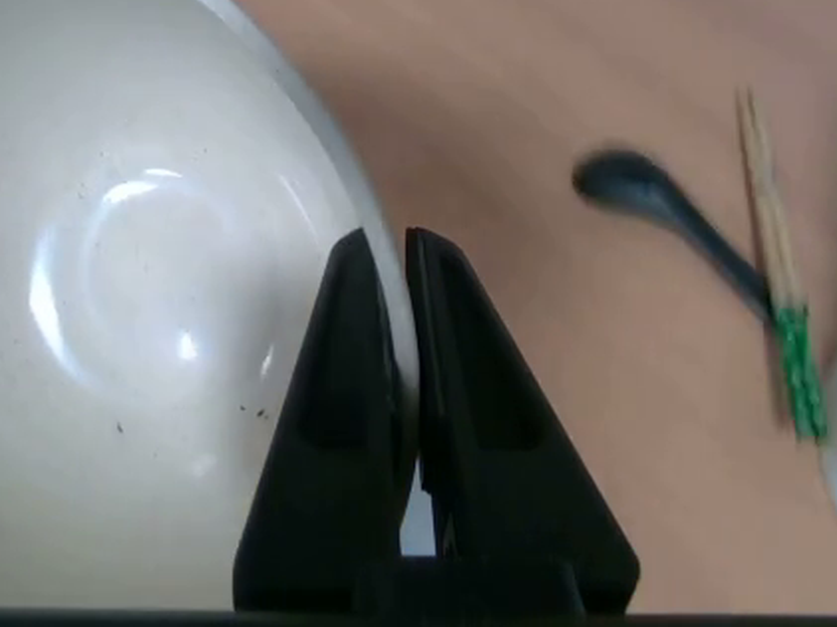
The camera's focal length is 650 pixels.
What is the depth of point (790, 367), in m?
0.313
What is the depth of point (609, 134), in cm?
39.7
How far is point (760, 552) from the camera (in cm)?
29.2
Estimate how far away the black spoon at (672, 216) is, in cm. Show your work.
Real size ≈ 11.2 cm
Endpoints: (587, 158), (766, 280)
Size in pixels = √((766 - 587)² + (280 - 158)²) = 217 px
Depth = focal length · real size / size in pixels = 650 · 11.2 / 217 = 33.5 cm
